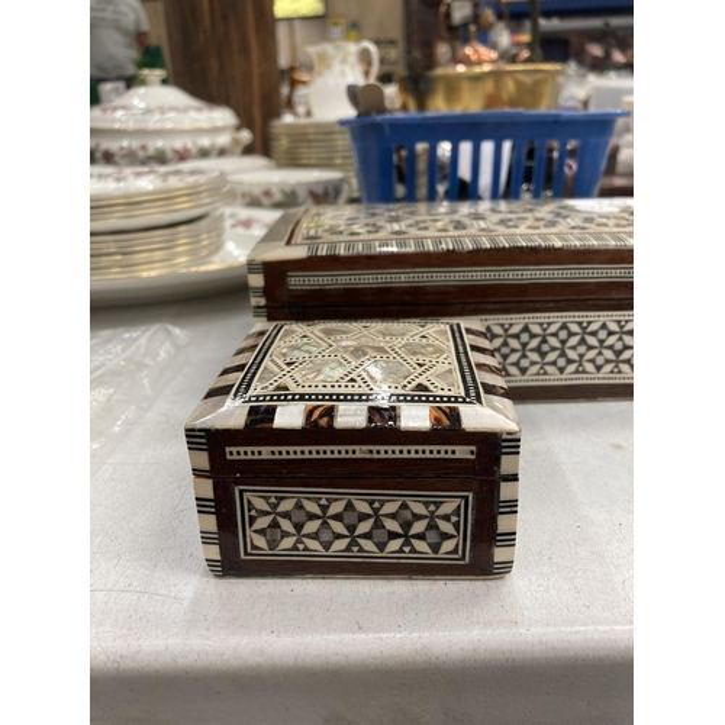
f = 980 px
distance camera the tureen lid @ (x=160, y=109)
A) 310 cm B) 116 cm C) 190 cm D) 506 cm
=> B
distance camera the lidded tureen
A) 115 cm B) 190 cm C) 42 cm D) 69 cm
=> A
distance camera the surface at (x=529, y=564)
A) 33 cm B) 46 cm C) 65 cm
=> C
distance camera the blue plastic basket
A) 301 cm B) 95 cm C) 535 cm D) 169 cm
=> B
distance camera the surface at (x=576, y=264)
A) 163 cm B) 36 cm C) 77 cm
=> C
